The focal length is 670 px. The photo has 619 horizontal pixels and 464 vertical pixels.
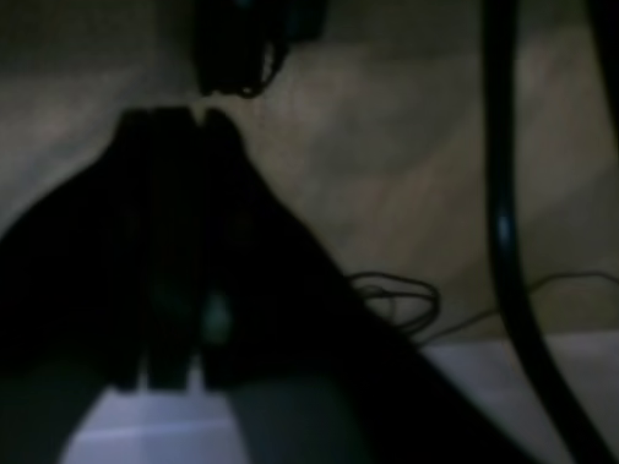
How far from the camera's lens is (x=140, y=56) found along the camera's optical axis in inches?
25.40

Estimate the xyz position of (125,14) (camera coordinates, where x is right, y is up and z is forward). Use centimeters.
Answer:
(-17.4, 20.9, 60.7)

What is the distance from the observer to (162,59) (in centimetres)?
65.5

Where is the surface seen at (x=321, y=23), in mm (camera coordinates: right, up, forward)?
(10, 202, 652)

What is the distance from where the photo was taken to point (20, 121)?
659 mm

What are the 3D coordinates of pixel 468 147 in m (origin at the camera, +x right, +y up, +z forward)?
(0.189, 0.106, 0.880)

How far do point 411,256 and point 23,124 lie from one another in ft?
1.891

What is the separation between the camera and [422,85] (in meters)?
0.787

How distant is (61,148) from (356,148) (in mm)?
349

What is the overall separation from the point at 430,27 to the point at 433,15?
14 mm

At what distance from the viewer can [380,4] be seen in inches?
27.29

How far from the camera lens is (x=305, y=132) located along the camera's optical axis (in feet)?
2.587

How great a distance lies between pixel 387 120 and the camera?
80.9cm

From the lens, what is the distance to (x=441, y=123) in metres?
0.837

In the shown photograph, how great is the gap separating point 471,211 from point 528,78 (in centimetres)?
19.6

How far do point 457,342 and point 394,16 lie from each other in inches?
25.99

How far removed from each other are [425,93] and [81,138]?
15.48 inches

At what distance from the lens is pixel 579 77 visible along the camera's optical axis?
86.9 cm
